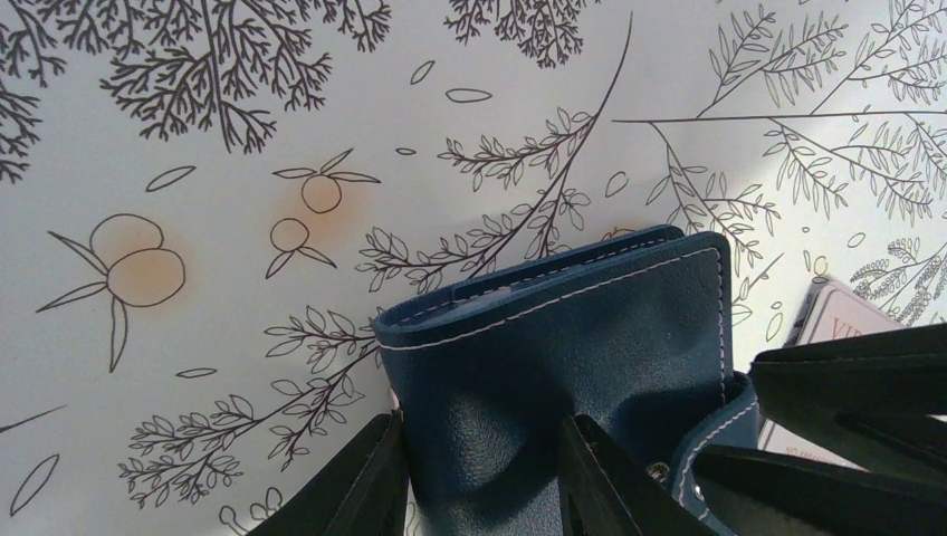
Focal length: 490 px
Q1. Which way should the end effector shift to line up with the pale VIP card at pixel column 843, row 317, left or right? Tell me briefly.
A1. Hmm, right.

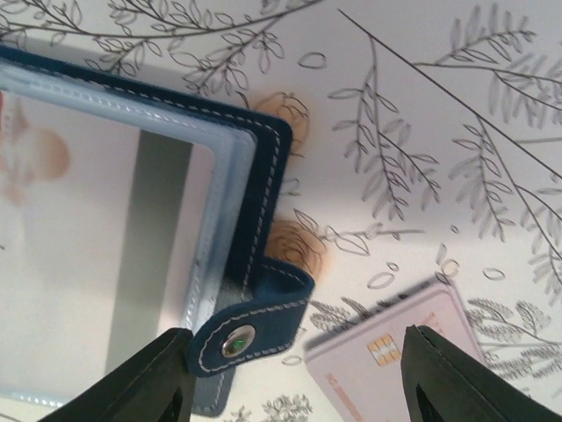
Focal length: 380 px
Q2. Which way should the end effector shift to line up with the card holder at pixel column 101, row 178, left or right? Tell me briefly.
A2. Hmm, left.

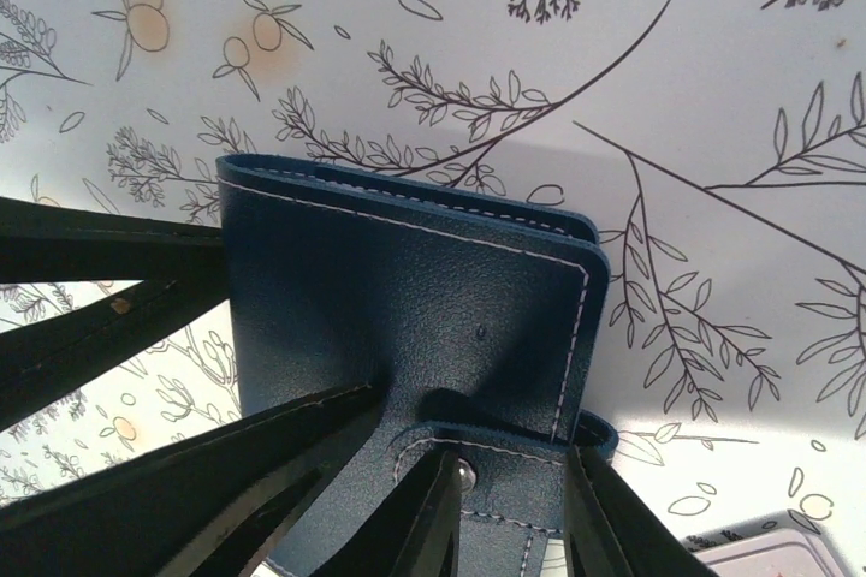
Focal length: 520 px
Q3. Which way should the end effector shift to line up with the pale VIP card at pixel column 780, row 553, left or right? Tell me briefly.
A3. Hmm, right.

